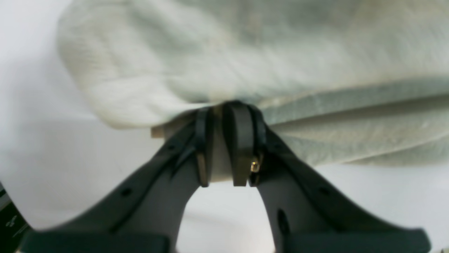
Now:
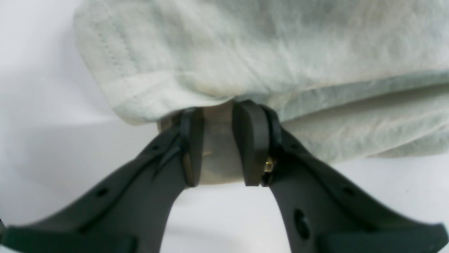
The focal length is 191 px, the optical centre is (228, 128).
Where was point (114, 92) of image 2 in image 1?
moved
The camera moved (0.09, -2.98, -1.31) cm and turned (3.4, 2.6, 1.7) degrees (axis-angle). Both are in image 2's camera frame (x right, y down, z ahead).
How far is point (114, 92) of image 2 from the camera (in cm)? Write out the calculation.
Match in image 1: it moved, so can't triangulate
Depth: about 8.9 cm
